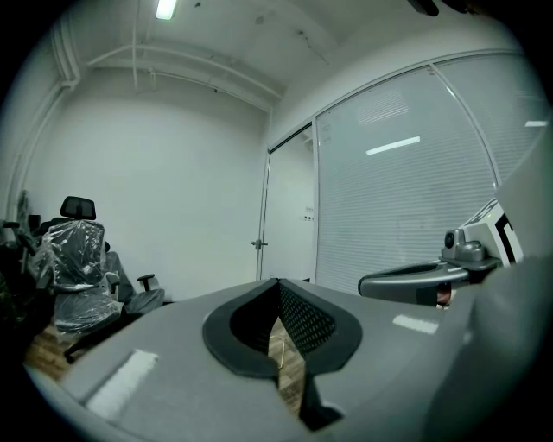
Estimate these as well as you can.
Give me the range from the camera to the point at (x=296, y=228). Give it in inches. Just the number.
49.3

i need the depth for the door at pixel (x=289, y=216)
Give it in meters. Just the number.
1.340

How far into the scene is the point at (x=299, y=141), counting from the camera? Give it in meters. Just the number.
1.350

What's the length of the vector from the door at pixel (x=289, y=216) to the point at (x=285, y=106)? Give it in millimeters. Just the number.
1623

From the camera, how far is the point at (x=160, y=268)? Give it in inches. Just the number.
44.1

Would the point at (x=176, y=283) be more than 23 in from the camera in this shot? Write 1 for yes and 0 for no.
1

